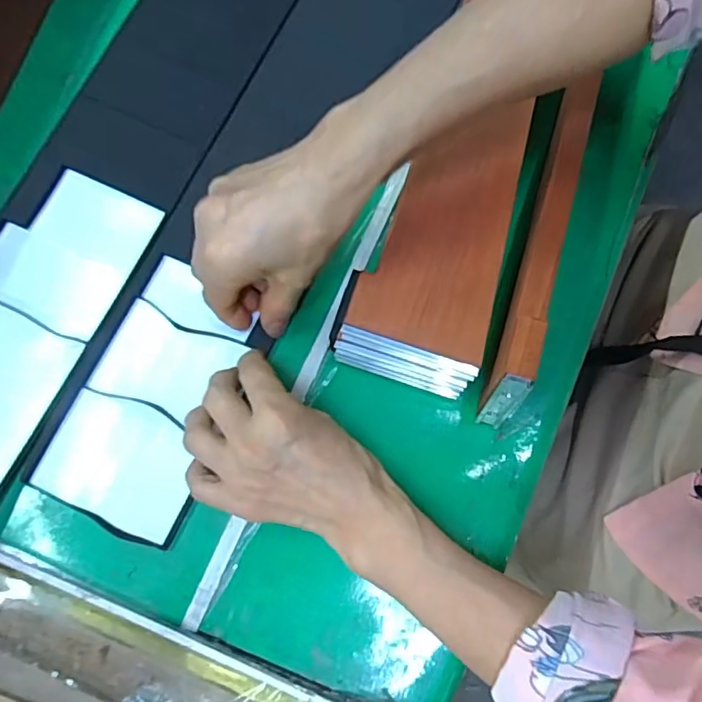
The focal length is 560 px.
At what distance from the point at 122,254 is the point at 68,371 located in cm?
8.2

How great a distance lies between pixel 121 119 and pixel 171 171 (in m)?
0.051

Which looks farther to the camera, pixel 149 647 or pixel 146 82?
pixel 146 82

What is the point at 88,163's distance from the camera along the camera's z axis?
1.308 ft

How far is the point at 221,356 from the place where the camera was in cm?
35.6

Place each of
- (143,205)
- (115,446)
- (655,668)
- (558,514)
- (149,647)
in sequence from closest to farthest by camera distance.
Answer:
(655,668), (149,647), (115,446), (143,205), (558,514)

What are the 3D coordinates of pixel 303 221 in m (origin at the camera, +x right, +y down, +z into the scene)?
(-0.021, -0.061, 0.284)

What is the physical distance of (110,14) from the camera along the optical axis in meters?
0.446

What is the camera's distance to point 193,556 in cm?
32.7

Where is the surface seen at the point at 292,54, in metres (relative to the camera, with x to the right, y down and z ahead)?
(-0.036, -0.197, 0.405)

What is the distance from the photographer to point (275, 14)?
0.414 m

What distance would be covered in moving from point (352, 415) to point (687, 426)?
237 millimetres

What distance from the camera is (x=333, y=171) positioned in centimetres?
27.7

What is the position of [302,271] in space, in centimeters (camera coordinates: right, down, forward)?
(-2.4, -4.0, 30.4)

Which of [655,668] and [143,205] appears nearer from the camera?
[655,668]

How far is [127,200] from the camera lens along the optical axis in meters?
0.391

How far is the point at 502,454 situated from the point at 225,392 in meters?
0.165

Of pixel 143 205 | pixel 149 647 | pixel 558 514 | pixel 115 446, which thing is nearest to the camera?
pixel 149 647

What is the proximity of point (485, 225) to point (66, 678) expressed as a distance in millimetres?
346

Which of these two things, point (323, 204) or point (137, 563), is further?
point (137, 563)

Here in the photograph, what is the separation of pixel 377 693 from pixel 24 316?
1.022 ft

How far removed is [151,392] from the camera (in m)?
0.351

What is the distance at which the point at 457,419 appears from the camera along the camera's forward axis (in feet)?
1.110
